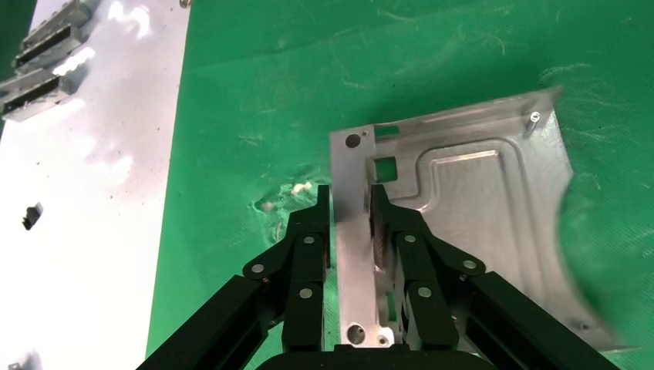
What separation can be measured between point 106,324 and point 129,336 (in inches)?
1.21

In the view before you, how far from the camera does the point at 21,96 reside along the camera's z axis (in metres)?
0.407

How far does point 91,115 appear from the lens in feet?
1.248

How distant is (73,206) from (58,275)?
70 mm

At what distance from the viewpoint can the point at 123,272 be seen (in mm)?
312

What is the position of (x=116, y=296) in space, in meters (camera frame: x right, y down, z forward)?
(-0.196, 0.100, 0.308)

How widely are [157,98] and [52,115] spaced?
158 millimetres

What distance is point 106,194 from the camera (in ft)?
1.121

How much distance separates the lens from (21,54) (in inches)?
17.40

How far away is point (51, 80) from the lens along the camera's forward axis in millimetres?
397

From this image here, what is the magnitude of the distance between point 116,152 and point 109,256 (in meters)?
0.109

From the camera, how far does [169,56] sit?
1.195 ft

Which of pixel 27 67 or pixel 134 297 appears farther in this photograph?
pixel 27 67

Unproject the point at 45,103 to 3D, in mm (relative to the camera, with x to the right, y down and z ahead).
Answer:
(-339, -103, 399)

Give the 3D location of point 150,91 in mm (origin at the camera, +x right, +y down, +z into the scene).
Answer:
(-192, -106, 360)

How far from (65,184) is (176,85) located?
0.544 ft

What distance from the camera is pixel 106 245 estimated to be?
326 mm

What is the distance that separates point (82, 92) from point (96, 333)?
27.7cm

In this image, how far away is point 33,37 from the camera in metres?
0.438
